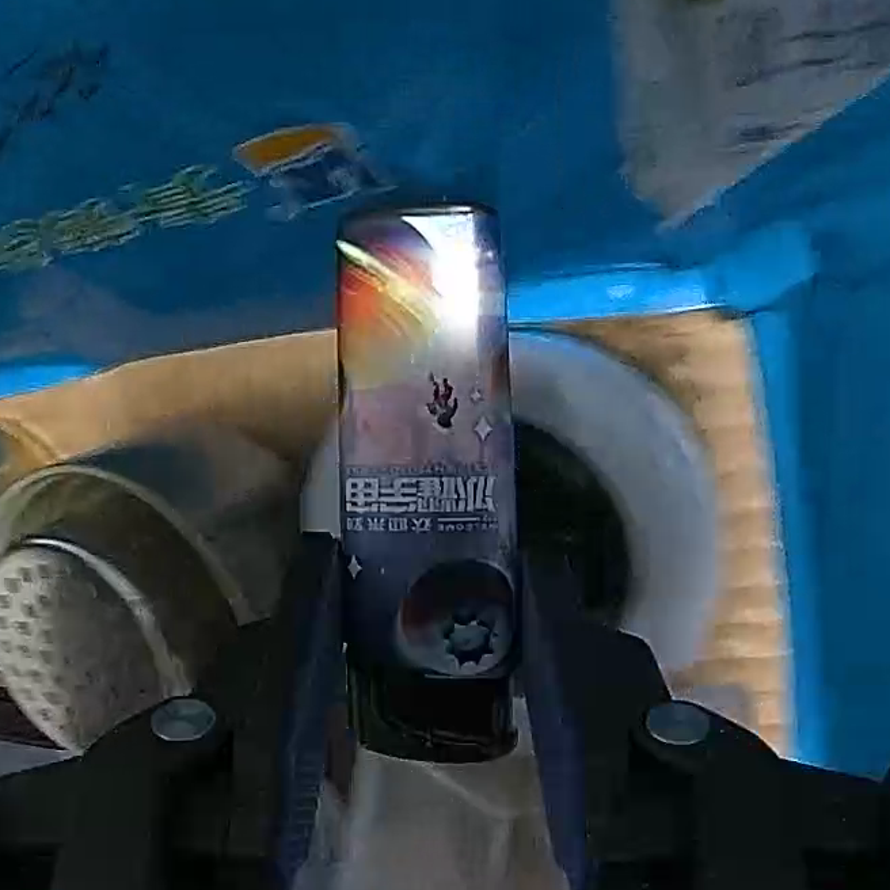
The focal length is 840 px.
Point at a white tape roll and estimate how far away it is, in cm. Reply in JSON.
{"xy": [651, 472], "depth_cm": 13.3}
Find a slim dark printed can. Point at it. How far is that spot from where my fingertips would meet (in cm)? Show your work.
Where the fingertips would meet: at (457, 569), depth ~ 12.9 cm
Slim dark printed can: at (428, 430), depth ~ 11.2 cm
Ahead = object depth - fingertip depth = 11.2 - 12.9 = -1.7 cm
Right of the fingertips ~ -0.4 cm
Down from the fingertips ~ -2.4 cm
Total distance = sqrt(ahead**2 + right**2 + down**2) = sqrt((-1.7)**2 + (-0.4)**2 + (-2.4)**2) = 3.0 cm
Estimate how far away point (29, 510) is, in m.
0.148
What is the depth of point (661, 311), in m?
0.155
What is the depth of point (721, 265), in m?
0.149
